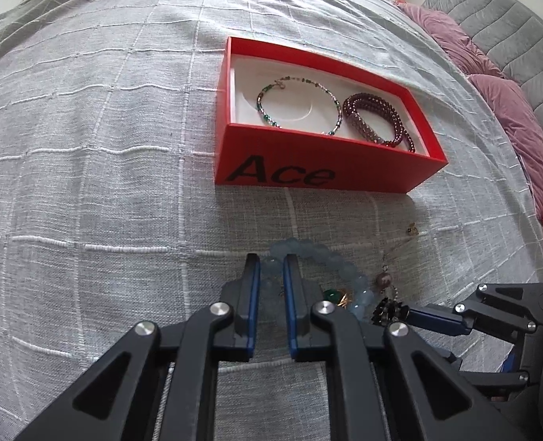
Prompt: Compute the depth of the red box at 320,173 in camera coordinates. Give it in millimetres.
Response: 153 millimetres

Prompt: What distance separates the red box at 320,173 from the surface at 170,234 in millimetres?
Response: 101 millimetres

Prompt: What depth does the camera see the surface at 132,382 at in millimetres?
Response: 46 millimetres

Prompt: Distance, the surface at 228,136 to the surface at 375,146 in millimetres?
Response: 85 millimetres

